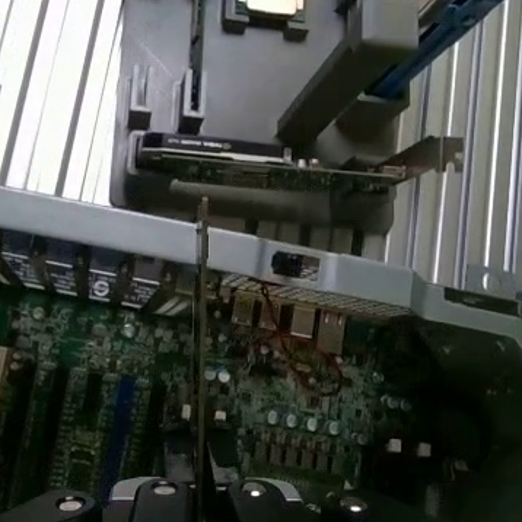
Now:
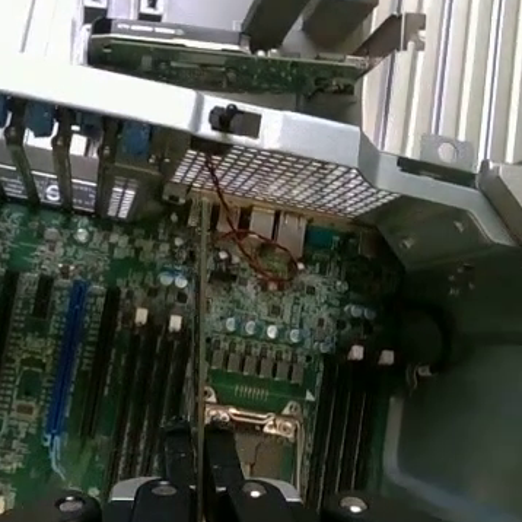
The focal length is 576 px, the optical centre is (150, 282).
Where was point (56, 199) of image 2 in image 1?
[103, 294]
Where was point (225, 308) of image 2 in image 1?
[265, 400]
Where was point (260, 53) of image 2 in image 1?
[301, 163]
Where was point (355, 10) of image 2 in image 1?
[387, 110]
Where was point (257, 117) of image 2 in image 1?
[315, 260]
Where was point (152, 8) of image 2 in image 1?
[194, 110]
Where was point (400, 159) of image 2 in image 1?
[446, 290]
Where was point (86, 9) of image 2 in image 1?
[132, 113]
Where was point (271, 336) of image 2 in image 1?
[311, 428]
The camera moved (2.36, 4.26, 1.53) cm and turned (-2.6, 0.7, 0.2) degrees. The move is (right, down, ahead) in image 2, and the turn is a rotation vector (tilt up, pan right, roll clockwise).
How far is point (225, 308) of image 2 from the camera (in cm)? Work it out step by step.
Same point in image 1: (265, 400)
Lens distortion: small
With the camera's turn undone = (265, 400) rotated by (2.6, -0.7, -0.2) degrees = (257, 372)
Parallax in y = 372 - 308 = 64 px
Pixels from centre = 372 - 282 = 90 px
Depth = (focal length * move down - pixels from centre * move ahead) / parallax = (576 * 4.26 - 90 * 1.53) / 64 = (2453.76 - 137.7) / 64 = 2316.06 / 64 = 36.2 cm
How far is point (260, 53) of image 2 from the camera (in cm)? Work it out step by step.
Same point in image 1: (301, 163)
Lens distortion: small
With the camera's turn undone = (301, 163) rotated by (2.6, -0.7, -0.2) degrees = (295, 135)
Parallax in y = 135 - 53 = 82 px
Pixels from centre = 135 - 282 = -147 px
Depth = (focal length * move down - pixels from centre * move ahead) / parallax = (576 * 4.26 - (-147) * 1.53) / 82 = (2453.76 - (-224.91)) / 82 = 2678.67 / 82 = 32.7 cm
